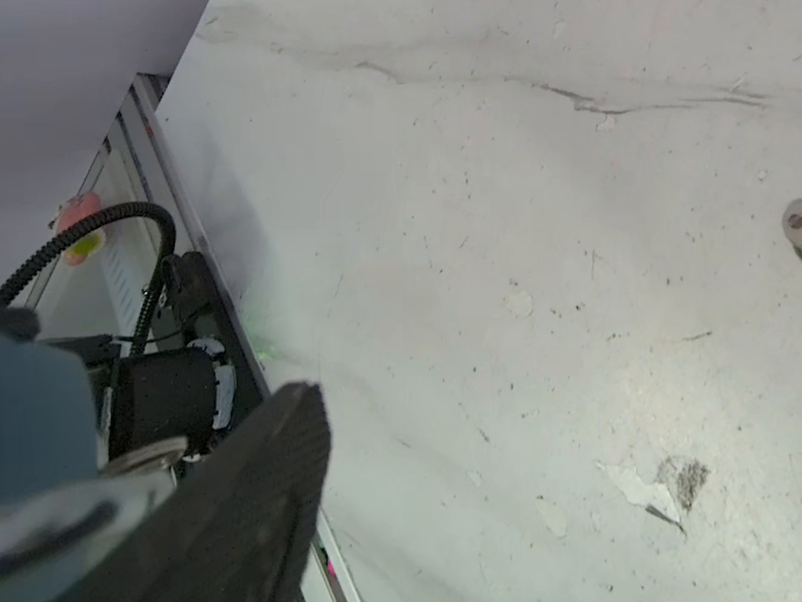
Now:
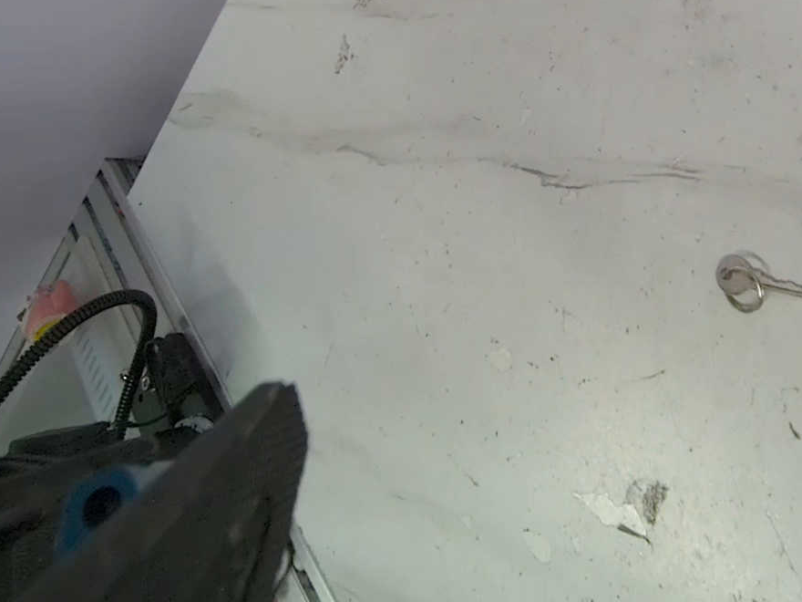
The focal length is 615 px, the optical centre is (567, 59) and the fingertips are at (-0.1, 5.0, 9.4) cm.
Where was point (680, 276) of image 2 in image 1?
[736, 222]
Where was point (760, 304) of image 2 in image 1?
out of view
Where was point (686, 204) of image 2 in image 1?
[749, 136]
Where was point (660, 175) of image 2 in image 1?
[717, 100]
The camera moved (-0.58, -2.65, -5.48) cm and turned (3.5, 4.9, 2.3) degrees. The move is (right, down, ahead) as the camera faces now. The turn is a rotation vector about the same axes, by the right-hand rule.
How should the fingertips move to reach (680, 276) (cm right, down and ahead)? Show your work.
In image 1: (736, 222)
Lens distortion: small, but non-square pixels can throw off triangulation
Estimated depth ≈ 30.7 cm
Right of the camera ≈ 5.6 cm
Down from the camera ≈ 10.2 cm
From the fingertips = (right, down, depth) − fingertips = (5.6, 10.2, 30.7) − (-0.1, 5.0, 9.4) = (5.7, 5.2, 21.3) cm
Would the fingertips close on that exact spot? no
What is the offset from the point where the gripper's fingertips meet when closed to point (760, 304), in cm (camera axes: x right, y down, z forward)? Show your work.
In image 1: out of view, so can't triangulate
Estimated depth ≈ 28.3 cm
Right of the camera ≈ 8.9 cm
Down from the camera ≈ 10.6 cm
From the fingertips = (right, down, depth) − fingertips = (8.9, 10.6, 28.3) − (-0.1, 5.0, 9.4) = (9.0, 5.6, 18.9) cm
Would the fingertips close on that exact spot? no
